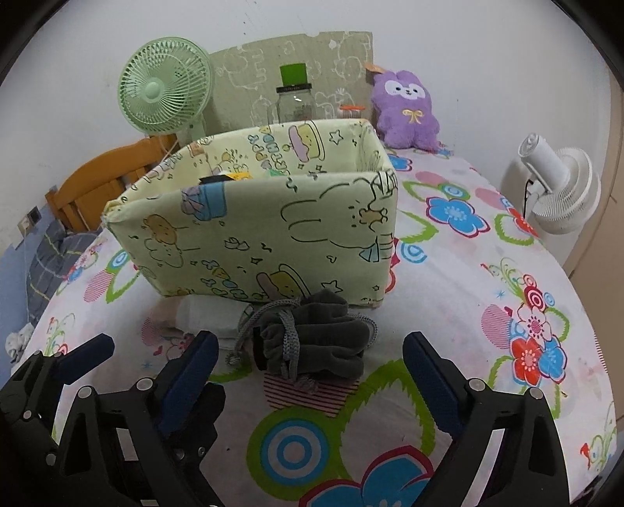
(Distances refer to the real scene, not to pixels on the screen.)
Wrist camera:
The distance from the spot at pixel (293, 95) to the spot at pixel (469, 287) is 43.3 cm.
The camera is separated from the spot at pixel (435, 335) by 14.0 cm.
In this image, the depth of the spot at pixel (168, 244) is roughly 13.5 cm.
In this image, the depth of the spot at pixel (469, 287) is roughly 16.3 cm.
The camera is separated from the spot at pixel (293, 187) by 10.1 cm.
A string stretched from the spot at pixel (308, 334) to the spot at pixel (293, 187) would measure 7.0 cm.
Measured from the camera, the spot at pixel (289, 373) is 11.2 cm away.
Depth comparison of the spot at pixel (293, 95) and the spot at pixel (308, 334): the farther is the spot at pixel (293, 95).
